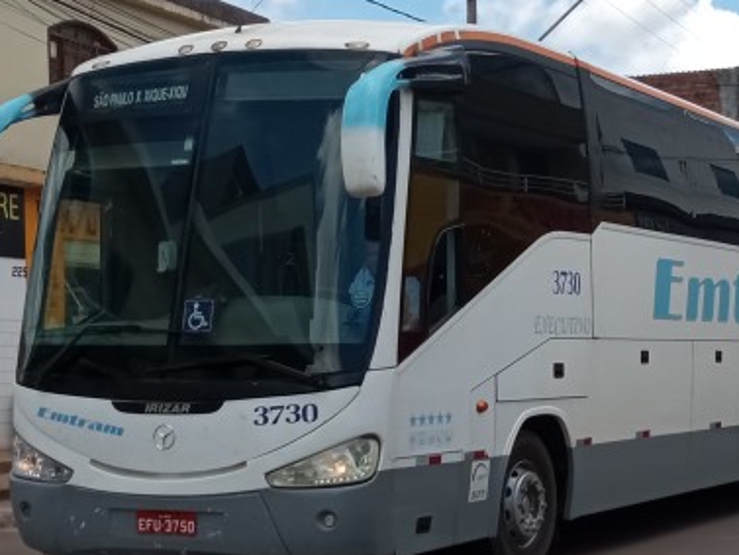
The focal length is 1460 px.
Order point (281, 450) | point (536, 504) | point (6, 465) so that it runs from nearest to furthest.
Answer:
1. point (281, 450)
2. point (536, 504)
3. point (6, 465)

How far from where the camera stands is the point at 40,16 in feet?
74.0

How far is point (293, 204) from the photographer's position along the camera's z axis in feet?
28.5

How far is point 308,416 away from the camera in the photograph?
331 inches

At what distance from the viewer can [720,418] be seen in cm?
1370

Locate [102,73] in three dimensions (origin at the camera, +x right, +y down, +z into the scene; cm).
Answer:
(-173, -132, 964)

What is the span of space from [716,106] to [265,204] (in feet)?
143

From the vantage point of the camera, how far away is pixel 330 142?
871cm

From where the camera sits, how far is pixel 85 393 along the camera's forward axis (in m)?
8.97

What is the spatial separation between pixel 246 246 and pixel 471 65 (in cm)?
218

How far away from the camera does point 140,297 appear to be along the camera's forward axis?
8.91m

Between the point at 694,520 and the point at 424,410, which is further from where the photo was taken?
the point at 694,520

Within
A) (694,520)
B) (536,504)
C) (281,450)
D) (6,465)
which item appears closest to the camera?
(281,450)

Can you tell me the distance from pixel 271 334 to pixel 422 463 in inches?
50.5

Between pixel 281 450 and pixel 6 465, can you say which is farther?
pixel 6 465

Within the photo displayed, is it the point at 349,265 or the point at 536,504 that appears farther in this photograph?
the point at 536,504

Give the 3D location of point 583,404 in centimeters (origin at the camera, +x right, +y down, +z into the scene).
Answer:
(162, 97, 1099)

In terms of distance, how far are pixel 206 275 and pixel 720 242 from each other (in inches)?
262

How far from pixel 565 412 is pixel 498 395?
3.45 ft

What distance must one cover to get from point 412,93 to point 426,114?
229 millimetres

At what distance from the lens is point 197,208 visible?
8.88 m

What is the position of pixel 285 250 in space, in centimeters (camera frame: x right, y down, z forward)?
(-49, -16, 860)

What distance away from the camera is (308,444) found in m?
8.39
